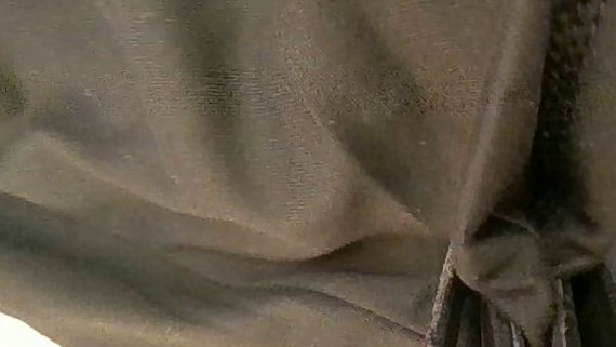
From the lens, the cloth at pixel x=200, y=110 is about 13.9 cm away.
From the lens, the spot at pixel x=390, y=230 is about 13.6 cm away.
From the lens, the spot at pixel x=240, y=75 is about 13.6 cm away.
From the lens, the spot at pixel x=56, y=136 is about 16.6 cm away.
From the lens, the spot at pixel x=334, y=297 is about 15.2 cm away.
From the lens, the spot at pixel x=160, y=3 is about 13.4 cm away.
